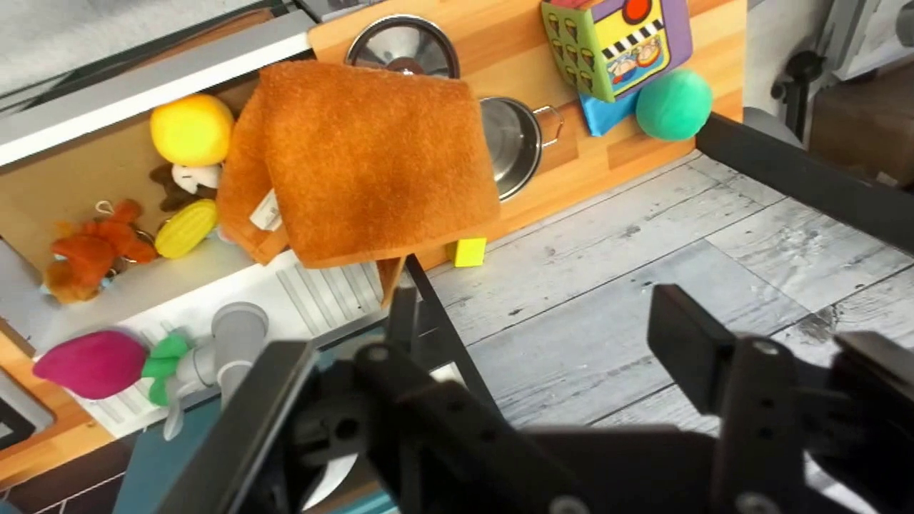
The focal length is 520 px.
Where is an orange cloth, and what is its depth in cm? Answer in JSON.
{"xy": [378, 163], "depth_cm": 40.2}
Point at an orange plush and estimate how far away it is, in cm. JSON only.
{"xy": [97, 250], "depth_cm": 46.0}
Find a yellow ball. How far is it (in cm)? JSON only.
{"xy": [192, 130], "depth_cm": 43.0}
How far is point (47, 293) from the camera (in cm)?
49.5
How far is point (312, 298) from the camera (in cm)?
50.2
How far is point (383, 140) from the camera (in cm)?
39.7
